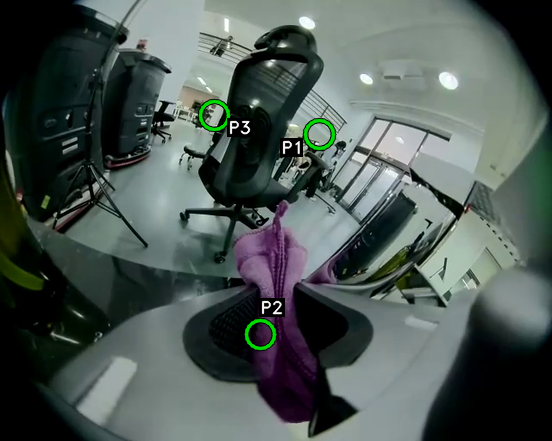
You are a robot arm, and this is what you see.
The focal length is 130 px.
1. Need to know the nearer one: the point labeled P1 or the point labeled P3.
The point labeled P3.
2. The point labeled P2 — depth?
Approximately 0.09 m.
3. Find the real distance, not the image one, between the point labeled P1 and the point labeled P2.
Approximately 6.23 m.
